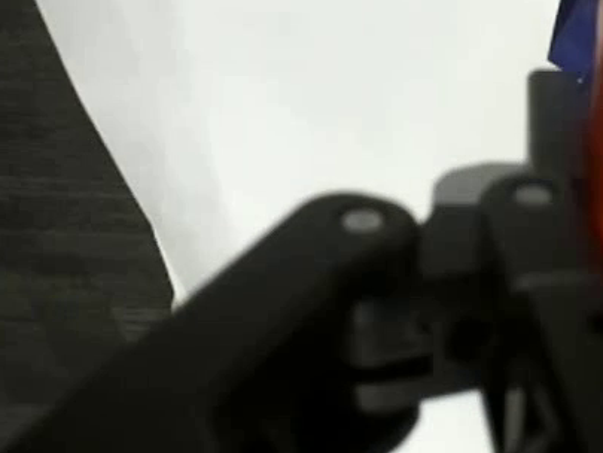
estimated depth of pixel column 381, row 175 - 33.5cm.
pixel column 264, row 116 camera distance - 32.9cm.
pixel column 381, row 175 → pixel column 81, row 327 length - 173.7cm.
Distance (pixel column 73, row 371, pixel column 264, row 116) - 184.5cm.
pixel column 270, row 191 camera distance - 34.9cm.
